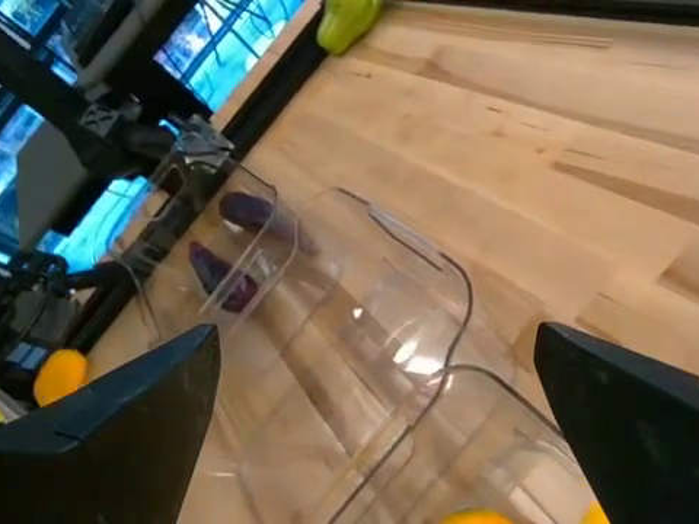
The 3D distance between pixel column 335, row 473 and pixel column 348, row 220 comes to 234 mm.
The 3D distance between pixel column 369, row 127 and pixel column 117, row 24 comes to 616 mm.
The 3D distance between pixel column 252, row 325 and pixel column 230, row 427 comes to 102 mm.
